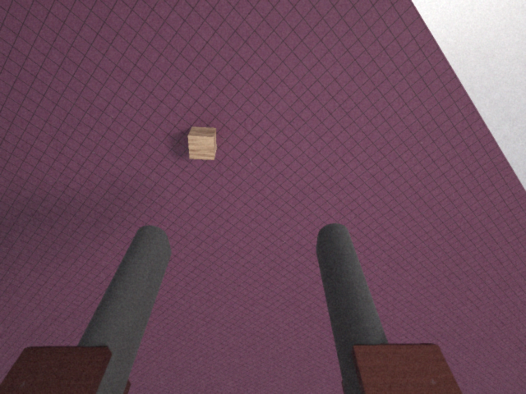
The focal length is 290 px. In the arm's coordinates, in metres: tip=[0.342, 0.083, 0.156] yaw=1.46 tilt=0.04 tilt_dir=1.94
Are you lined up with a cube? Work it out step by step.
Cube: at (202, 143)
Going straight down, the gripper lands at: (245, 131)
Offset right in the picture ~ -0.033 m
Offset up in the picture ~ -0.001 m
Picture right, in the arm's axes = (cos(yaw), sin(yaw)) = (cos(1.46), sin(1.46)) = (0.111, 0.994)
Picture up, in the arm's axes = (-sin(yaw), cos(yaw)) = (-0.994, 0.111)
Move = offset right * picture right + offset up * picture up = -0.033 * (0.111, 0.994) + (-0.001) * (-0.994, 0.111) = (-0.003, -0.033) m
Target = tip + move = (0.342, 0.083) + (-0.003, -0.033) = (0.339, 0.050) m
Length of the move = sqrt((-0.003)**2 + (-0.033)**2) = 0.033 m
Lined up (within 0.02 m)? 0.033 >= 0.02, so no
